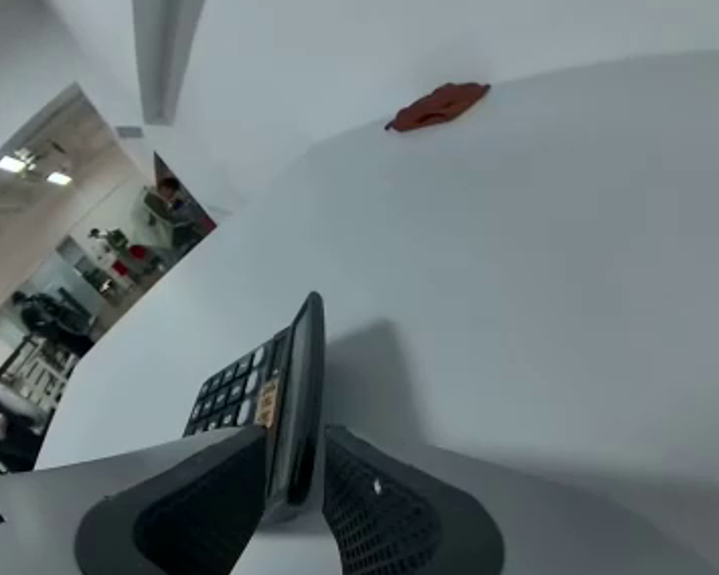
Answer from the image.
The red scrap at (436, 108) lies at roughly 17 in from the camera.
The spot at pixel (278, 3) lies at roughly 19 in from the camera.
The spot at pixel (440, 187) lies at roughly 12 in from the camera.
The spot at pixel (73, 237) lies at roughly 135 in from the camera.
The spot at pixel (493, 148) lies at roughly 12 in from the camera.
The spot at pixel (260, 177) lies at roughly 53 in from the camera.
